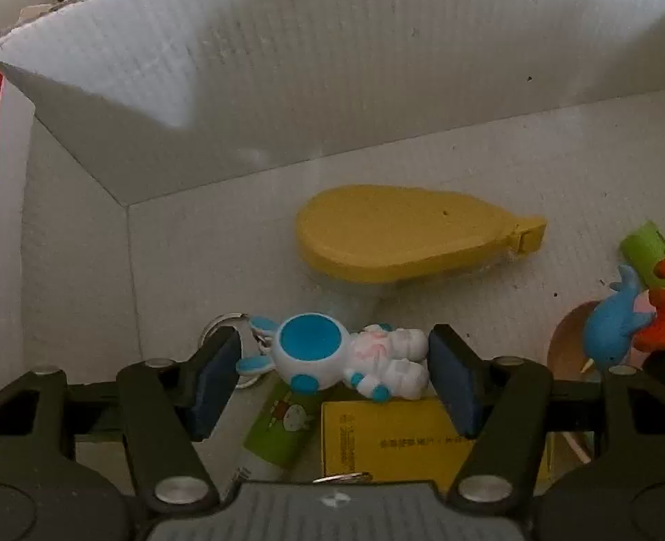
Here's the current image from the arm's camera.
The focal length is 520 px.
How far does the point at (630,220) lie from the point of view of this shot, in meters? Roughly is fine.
The point at (630,220) lies at roughly 0.19 m from the camera.
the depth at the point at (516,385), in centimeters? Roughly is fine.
The point at (516,385) appears at a camera distance of 10 cm.
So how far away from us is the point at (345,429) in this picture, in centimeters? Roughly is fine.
The point at (345,429) is at a depth of 15 cm.
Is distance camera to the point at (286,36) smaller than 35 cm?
Yes
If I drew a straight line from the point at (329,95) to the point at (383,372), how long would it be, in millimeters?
The distance separating the point at (329,95) and the point at (383,372) is roughly 97 mm.
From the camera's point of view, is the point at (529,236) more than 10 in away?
No
